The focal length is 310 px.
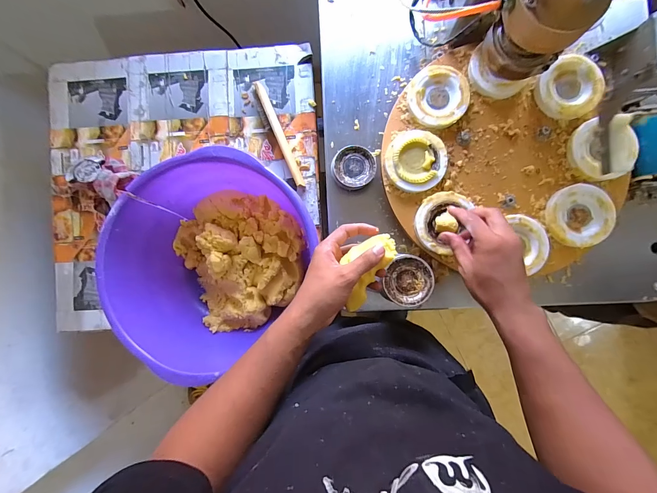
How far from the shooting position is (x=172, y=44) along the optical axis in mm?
1124

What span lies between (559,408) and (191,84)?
2.663ft

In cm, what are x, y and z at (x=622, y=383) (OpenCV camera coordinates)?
(123.3, 57.5, 128.3)

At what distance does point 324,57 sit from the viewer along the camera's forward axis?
0.58 m

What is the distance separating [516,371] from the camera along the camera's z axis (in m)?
0.37

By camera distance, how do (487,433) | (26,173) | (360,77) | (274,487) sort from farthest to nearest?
(26,173)
(360,77)
(487,433)
(274,487)

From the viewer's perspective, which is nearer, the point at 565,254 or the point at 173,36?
the point at 565,254

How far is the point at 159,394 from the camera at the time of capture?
3.470 feet

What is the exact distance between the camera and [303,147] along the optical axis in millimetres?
641

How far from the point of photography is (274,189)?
0.51 metres

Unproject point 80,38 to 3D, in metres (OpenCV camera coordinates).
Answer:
(-0.783, -0.656, 0.967)

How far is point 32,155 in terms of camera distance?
852mm

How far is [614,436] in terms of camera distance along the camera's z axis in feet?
0.99

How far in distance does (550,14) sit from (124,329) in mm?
735

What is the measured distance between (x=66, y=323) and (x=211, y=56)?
0.63 metres

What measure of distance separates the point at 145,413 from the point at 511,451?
1.13m

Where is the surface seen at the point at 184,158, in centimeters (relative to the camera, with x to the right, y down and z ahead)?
(-22.9, -14.0, 48.6)

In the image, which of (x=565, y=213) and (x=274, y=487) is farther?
(x=565, y=213)

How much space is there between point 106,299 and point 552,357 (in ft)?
2.04

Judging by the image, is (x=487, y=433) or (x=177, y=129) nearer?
(x=487, y=433)

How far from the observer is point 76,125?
653 millimetres

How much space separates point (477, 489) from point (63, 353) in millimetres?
946

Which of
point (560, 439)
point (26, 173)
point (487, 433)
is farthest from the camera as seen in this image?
point (26, 173)
